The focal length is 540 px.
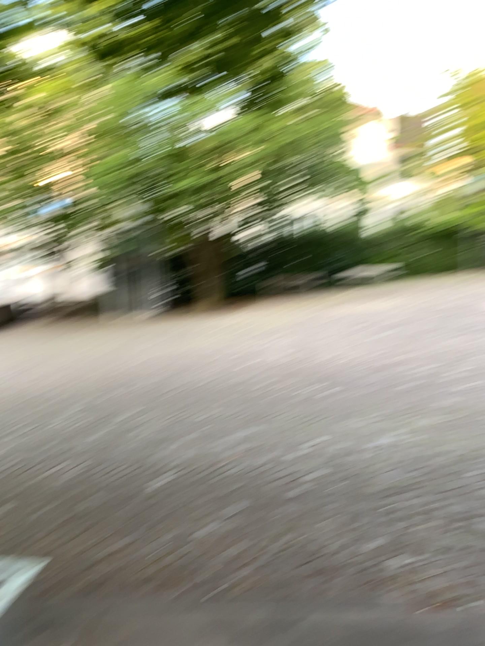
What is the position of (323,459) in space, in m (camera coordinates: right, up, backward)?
(0.65, -1.13, -4.41)

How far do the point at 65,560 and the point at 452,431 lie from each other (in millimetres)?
3255

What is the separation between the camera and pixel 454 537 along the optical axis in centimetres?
310

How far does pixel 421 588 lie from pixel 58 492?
291 centimetres

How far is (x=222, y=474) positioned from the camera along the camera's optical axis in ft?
14.2

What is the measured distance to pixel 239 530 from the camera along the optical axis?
340cm

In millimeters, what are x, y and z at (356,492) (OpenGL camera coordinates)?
(788, -1198, -3768)

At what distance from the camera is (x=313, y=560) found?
117 inches

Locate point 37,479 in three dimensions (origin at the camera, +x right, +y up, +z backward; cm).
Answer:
(-179, -138, -469)

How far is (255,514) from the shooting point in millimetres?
3584

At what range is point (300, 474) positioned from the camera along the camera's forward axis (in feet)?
13.6

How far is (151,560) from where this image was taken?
10.2 feet

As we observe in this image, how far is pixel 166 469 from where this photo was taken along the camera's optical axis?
457cm

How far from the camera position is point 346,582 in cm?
272

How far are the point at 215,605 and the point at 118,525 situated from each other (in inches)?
50.1
